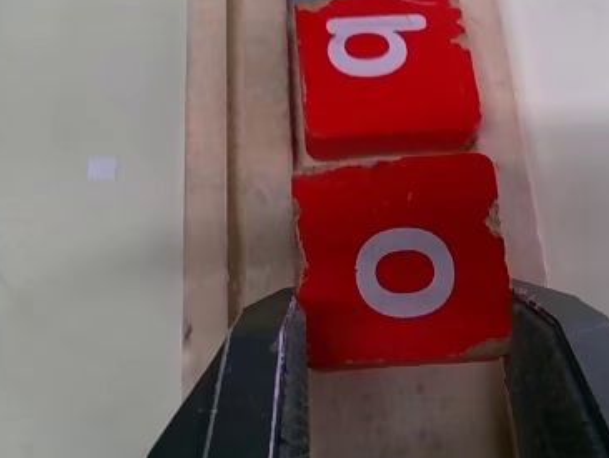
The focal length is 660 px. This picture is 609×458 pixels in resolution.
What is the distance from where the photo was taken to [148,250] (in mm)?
115

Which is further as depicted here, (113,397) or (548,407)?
(113,397)

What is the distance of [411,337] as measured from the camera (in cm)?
9.2

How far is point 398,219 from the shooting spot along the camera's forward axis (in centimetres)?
9.7

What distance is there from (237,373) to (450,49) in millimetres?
70

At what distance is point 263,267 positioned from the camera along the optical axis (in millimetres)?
111

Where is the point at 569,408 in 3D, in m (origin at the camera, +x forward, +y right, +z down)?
(0.067, 0.028, 0.019)

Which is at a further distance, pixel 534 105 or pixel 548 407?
pixel 534 105

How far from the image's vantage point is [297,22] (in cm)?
11.8

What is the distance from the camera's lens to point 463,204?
9.7 centimetres

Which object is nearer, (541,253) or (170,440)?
(170,440)

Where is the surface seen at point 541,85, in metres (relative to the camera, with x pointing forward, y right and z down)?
(0.128, 0.047, -0.028)

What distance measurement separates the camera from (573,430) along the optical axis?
2.60 inches

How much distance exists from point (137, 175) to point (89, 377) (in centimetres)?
3.6

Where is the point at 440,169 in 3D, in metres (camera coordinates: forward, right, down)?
(0.099, 0.021, -0.009)

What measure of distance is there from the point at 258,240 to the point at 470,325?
1.55 inches

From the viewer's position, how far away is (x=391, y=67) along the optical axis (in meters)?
0.112

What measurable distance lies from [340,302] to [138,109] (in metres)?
0.057

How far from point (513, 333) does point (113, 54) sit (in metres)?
0.090

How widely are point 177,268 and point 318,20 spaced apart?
0.050 m

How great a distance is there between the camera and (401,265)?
0.096 meters
